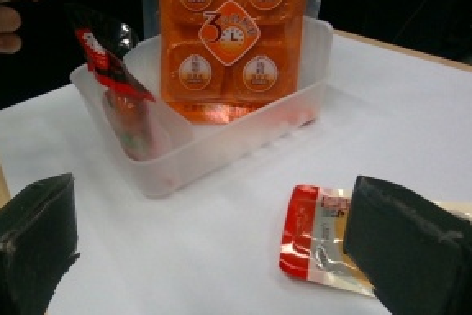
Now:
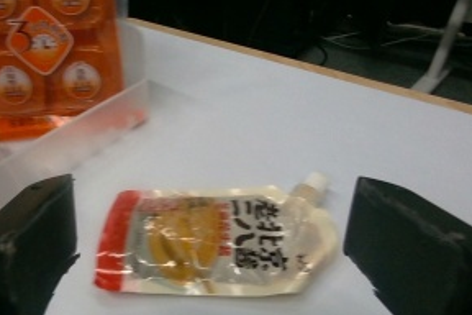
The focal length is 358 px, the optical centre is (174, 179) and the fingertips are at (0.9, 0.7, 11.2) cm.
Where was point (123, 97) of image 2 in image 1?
[302, 95]
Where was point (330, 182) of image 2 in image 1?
out of view
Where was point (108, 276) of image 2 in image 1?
[293, 263]
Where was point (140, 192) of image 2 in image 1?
[319, 188]
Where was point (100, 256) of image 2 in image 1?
[285, 244]
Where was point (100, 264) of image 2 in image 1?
[285, 251]
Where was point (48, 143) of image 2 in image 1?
[231, 130]
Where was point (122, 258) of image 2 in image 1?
[307, 248]
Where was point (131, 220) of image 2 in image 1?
[316, 214]
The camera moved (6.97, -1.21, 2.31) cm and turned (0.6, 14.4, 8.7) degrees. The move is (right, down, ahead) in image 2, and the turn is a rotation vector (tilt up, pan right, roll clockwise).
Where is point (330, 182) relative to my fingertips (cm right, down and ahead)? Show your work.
Match in image 1: out of view, so can't triangulate
Depth by eye ≈ 28.9 cm
Right of the camera = (x - centre x) · depth / focal length = (330 - 174) · 28.9 / 358 = 12.6 cm
Down from the camera = (y - centre y) · depth / focal length = (182 - 179) · 28.9 / 358 = 0.2 cm
From the fingertips = (right, down, depth) - fingertips = (12.6, 0.2, 28.9) - (0.9, 0.7, 11.2) = (11.7, -0.5, 17.7) cm
Between the fingers? no
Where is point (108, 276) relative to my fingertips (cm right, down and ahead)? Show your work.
Match in image 1: (293, 263)
Lens distortion: small
Without the rotation = (293, 263) rotated by (-0.6, -14.4, -8.7) degrees = (210, 251)
Shift in x = 210 - 108 = 102 px
Pixels from centre = 210 - 174 = 36 px
Depth = (focal length · move right - pixels from centre · move ahead) / shift = (358 · 6.97 - 36 · 2.31) / 102 = (2495.26 - 83.16) / 102 = 2412.1 / 102 = 23.6 cm
Right of the camera = (x - centre x) · depth / focal length = (108 - 174) · 23.6 / 358 = -4.4 cm
Down from the camera = (y - centre y) · depth / focal length = (276 - 179) · 23.6 / 358 = 6.4 cm
From the fingertips = (right, down, depth) - fingertips = (-4.4, 6.4, 23.6) - (0.9, 0.7, 11.2) = (-5.3, 5.7, 12.4) cm
Between the fingers? no
